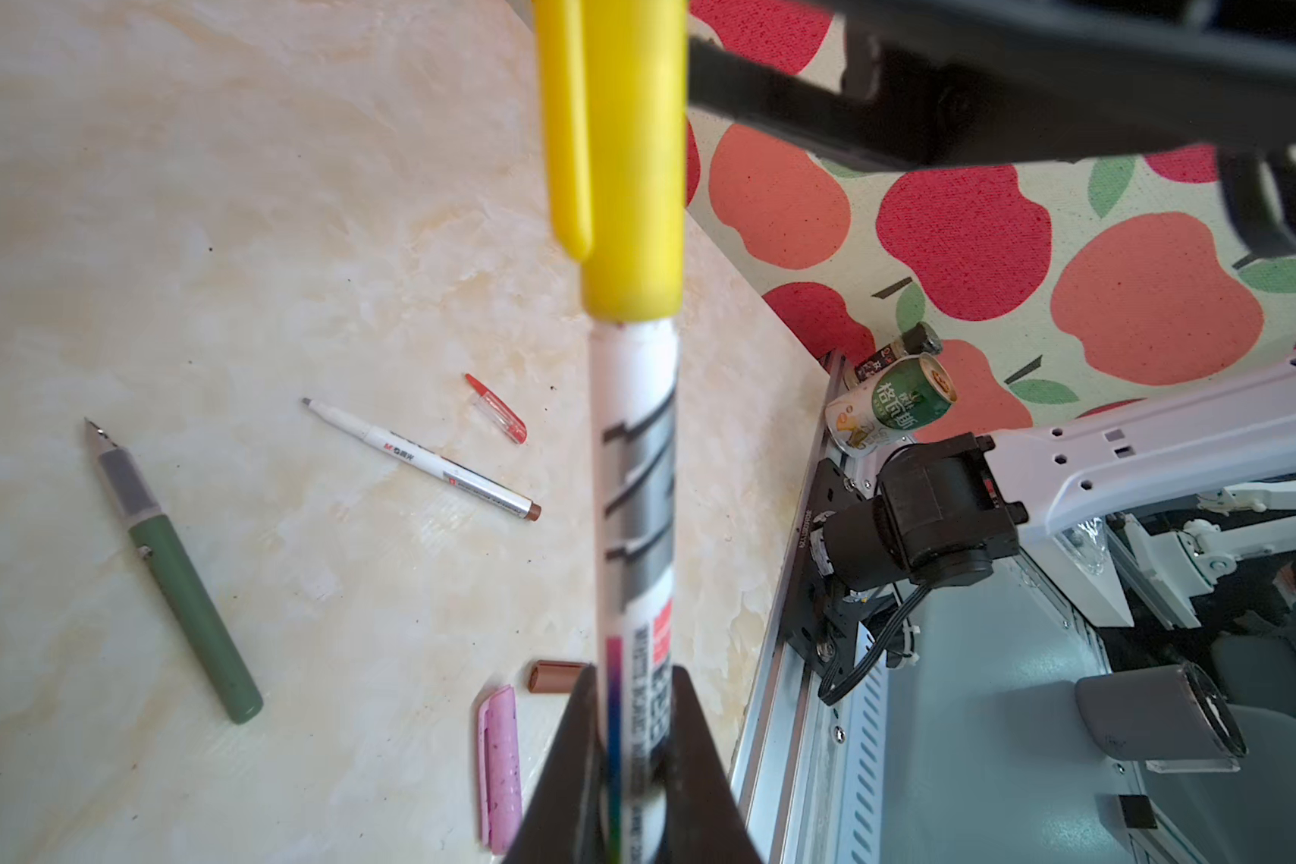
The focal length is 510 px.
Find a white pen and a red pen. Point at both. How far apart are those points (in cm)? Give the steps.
White pen: pixel (375, 435), depth ≈ 26.2 cm
Red pen: pixel (486, 400), depth ≈ 31.8 cm
Gap across the image ≈ 4.4 cm
Depth gap = 31.8 - 26.2 = 5.6 cm
Total distance = sqrt(gap across the image^2 + depth gap^2) = sqrt(4.4^2 + 5.6^2) = 7.1 cm
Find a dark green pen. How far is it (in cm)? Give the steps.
Position in the image: (152, 533)
Edge pixels: (95, 425), (248, 719)
Apparent size = sqrt((248 - 95)^2 + (719 - 425)^2) = 331 px
Physical size ≈ 12.5 cm
Distance = focal length * physical size / apparent size = 510 * 12.5 / 331 = 19.3 cm
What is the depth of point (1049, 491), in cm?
32.2
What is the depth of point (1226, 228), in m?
0.469
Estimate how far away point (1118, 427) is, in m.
0.312
